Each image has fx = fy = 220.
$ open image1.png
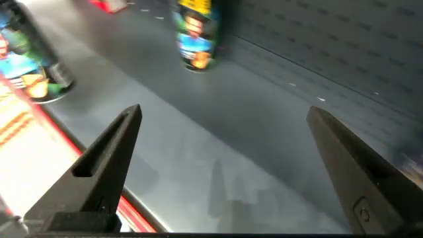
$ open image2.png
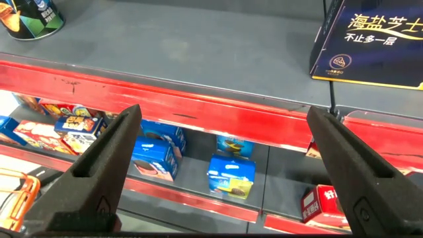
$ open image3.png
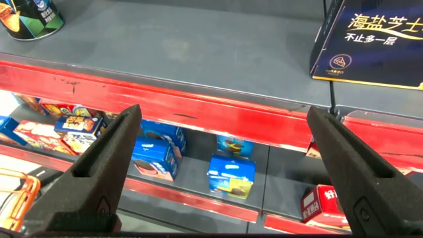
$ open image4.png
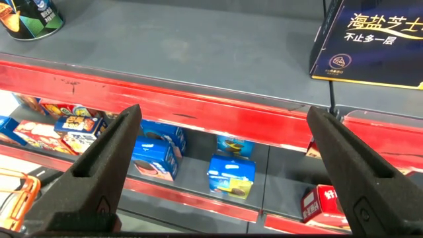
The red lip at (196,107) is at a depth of 8.9 in.
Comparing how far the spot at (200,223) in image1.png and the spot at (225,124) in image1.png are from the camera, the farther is the spot at (225,124) in image1.png.
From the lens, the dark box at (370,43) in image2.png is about 7.1 in away.
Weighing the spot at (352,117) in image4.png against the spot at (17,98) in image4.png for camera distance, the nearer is the spot at (352,117) in image4.png.
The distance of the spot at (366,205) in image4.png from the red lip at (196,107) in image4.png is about 6.7 in.
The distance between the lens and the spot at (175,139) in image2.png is 22.4 in.
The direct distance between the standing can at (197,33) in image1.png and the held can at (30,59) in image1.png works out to 9.6 in.
